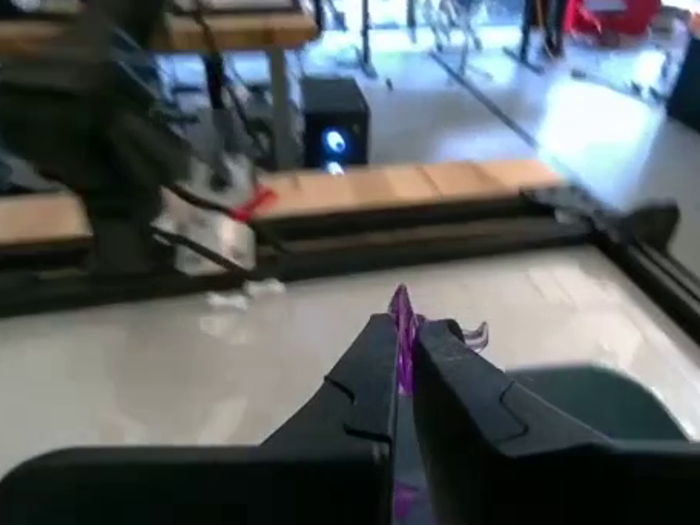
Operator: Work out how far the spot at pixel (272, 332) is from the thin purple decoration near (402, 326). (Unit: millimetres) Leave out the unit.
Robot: 240
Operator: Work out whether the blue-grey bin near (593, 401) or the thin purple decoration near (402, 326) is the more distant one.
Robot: blue-grey bin
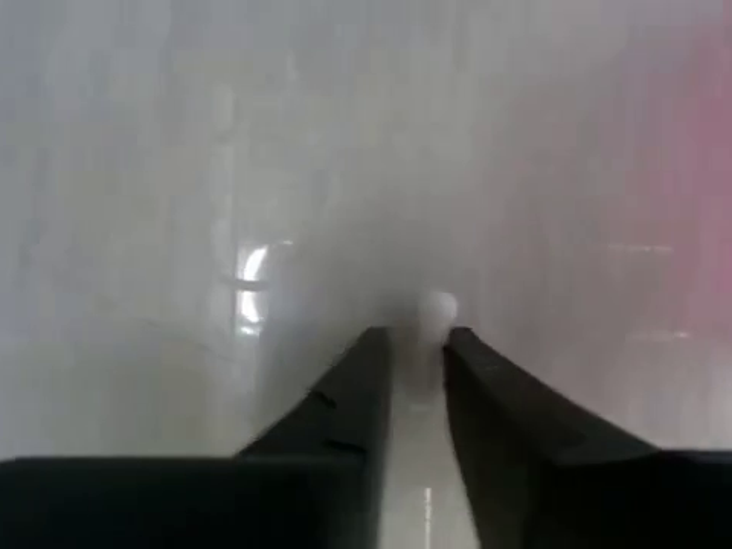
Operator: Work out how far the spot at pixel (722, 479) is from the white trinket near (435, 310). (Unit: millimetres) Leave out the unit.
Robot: 69
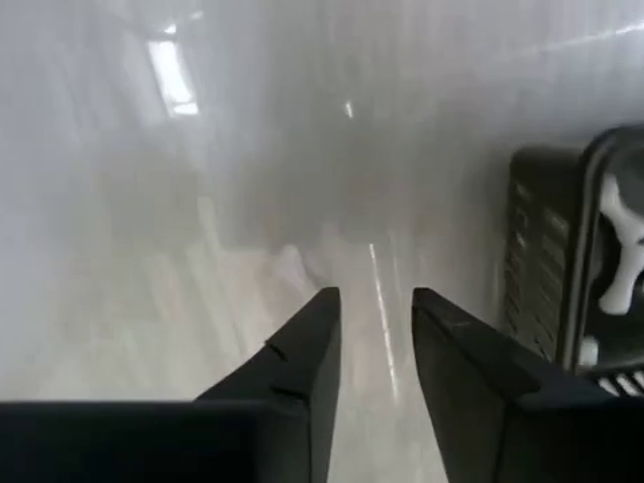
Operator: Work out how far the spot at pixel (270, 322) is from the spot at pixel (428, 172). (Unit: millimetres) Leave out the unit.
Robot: 68
